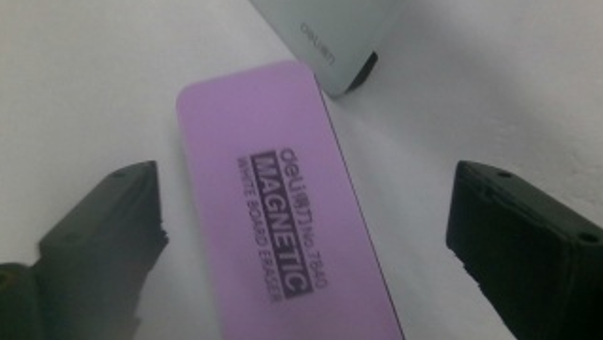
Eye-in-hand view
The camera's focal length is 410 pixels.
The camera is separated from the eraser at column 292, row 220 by thirteen centimetres.
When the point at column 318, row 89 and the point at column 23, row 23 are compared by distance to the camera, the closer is the point at column 318, row 89.
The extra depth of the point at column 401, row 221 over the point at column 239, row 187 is three centimetres.
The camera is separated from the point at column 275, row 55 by eighteen centimetres.
